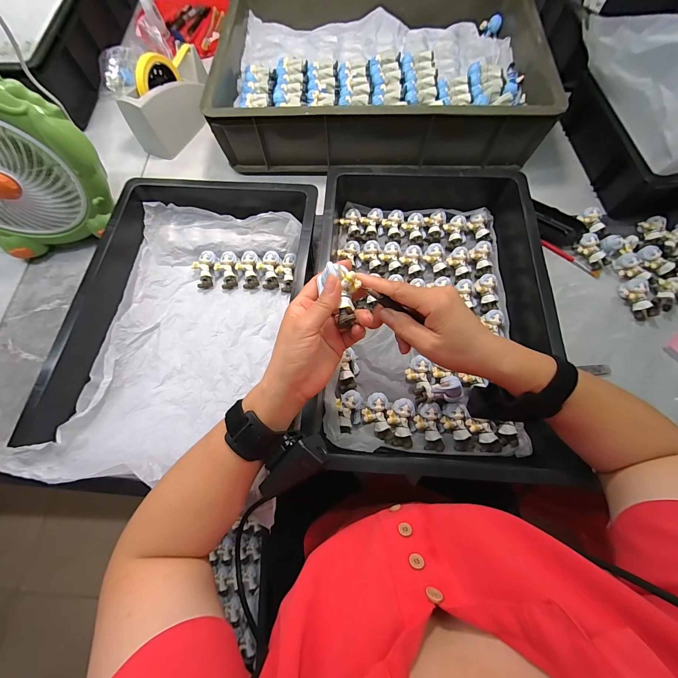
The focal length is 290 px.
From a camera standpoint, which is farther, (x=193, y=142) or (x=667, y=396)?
(x=193, y=142)

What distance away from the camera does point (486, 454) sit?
372 millimetres

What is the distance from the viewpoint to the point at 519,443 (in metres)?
0.367

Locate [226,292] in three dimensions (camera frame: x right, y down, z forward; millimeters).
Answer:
(-178, -74, 465)

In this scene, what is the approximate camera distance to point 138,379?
0.422 metres

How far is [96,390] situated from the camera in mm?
395

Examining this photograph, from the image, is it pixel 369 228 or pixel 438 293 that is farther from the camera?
pixel 369 228

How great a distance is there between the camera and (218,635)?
201 millimetres

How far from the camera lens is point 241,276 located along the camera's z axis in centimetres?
47.4

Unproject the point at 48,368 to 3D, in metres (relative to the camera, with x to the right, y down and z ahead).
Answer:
(-0.346, 0.035, 0.350)

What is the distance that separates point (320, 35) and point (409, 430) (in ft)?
2.548

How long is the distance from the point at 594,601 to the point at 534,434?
0.216 meters

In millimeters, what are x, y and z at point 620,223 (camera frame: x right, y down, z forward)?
(444, -182, 463)

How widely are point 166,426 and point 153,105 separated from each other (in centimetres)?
54.8

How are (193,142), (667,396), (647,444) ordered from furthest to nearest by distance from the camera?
(193,142)
(667,396)
(647,444)

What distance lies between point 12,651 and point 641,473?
6.284ft

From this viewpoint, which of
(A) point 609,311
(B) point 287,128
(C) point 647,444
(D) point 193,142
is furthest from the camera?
(D) point 193,142

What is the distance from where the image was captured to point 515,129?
484 mm

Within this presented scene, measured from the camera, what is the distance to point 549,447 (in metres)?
0.353

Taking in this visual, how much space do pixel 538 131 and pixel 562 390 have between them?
44.1 cm

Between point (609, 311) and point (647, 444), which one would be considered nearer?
point (647, 444)

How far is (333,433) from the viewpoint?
375mm

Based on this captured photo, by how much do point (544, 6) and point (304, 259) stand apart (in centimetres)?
76.4
